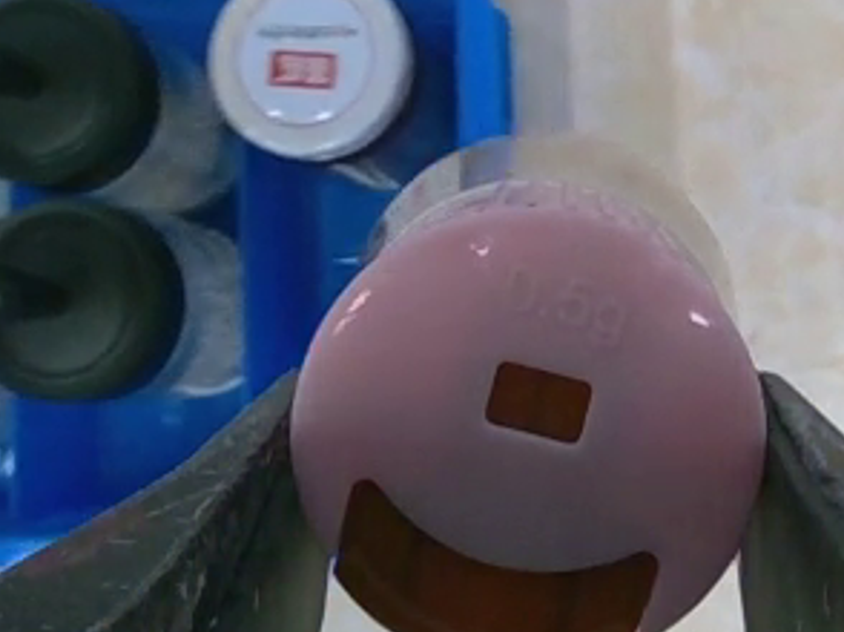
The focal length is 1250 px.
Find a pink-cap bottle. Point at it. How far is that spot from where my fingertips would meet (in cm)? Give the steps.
Where the fingertips would meet: at (542, 395), depth ~ 14.9 cm
Pink-cap bottle: at (526, 429), depth ~ 11.8 cm
Forward = object depth - fingertip depth = 11.8 - 14.9 = -3.1 cm
Right of the fingertips ~ -0.1 cm
Down from the fingertips ~ -0.1 cm
Total distance = sqrt(forward**2 + right**2 + down**2) = sqrt((-3.1)**2 + (-0.1)**2 + (-0.1)**2) = 3.1 cm
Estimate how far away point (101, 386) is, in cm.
36.7
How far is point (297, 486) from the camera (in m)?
0.120
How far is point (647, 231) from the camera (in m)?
0.118
